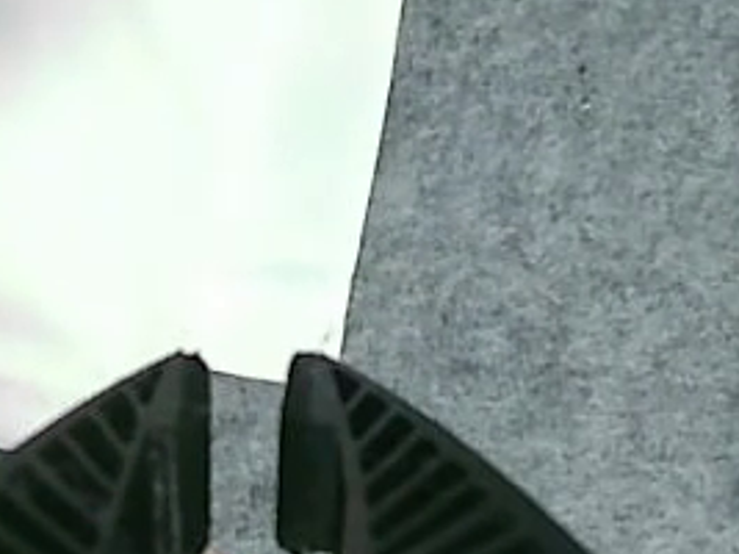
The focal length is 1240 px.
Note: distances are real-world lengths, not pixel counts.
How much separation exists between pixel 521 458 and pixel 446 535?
4.21 inches

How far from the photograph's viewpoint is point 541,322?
7.80 inches

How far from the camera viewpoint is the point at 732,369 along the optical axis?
20.4cm

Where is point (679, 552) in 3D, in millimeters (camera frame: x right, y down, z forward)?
(52, 46, 214)

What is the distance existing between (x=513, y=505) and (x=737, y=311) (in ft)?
0.353

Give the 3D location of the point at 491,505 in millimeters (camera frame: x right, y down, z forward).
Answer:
(10, 19, 104)

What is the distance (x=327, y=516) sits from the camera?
0.113m

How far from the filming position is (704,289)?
199 mm

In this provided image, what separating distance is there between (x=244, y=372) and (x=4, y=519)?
9.6cm

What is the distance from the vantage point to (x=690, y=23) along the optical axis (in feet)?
0.600

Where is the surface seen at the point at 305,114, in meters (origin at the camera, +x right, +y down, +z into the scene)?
(-0.010, -0.024, 0.185)

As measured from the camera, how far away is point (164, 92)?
18.3 centimetres

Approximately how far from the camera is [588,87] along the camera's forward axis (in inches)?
7.28

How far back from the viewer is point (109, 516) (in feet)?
0.339

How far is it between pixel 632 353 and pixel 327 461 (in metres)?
0.098

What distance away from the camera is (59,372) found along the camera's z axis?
19.4cm

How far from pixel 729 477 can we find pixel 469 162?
0.071m

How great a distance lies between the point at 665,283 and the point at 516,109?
0.038 m
